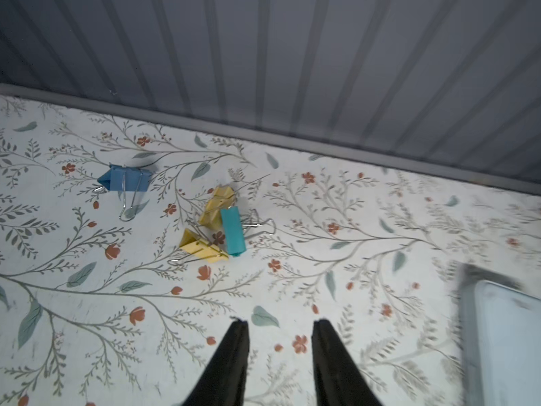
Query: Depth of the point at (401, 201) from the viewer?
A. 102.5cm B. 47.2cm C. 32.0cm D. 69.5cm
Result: C.
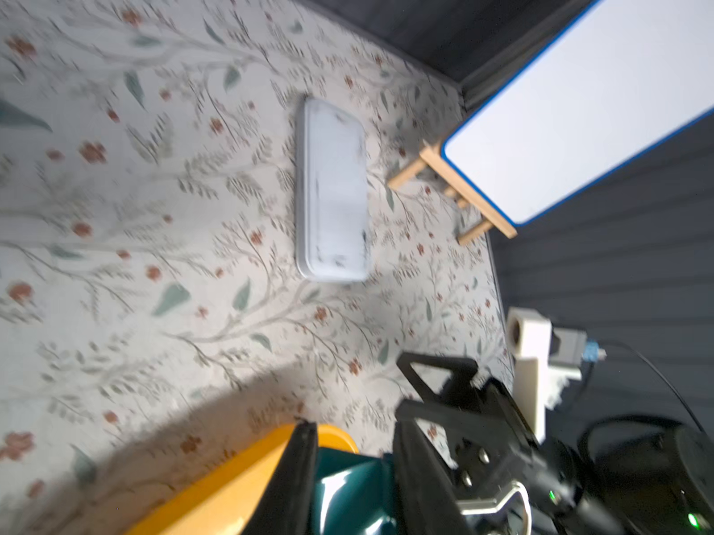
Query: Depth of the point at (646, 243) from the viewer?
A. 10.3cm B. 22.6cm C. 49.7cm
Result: C.
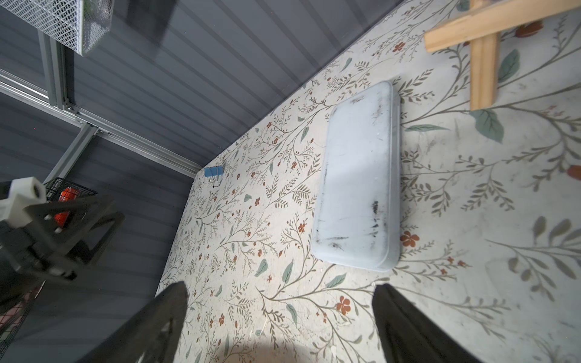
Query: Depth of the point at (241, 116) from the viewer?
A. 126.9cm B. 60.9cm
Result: B.
